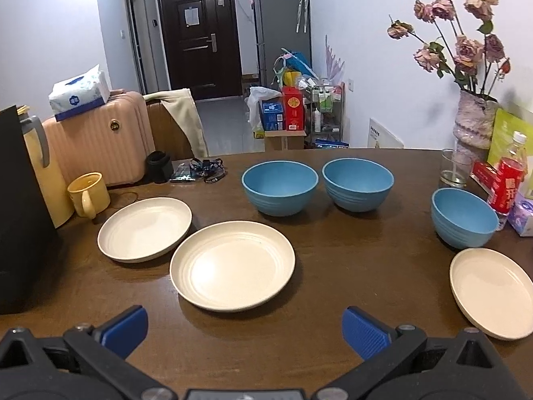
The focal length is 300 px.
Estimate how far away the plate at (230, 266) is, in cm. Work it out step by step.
Real span: about 20.4 cm
Edge pixels: (172, 281), (293, 251)
Span in the image = sqrt((293 - 172)^2 + (281 - 251)^2) = 125 px
Depth = focal length * real span / span in the image = 300 * 20.4 / 125 = 49.0 cm
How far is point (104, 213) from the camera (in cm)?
69.5
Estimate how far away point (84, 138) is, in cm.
68.4
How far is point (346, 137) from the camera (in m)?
2.161
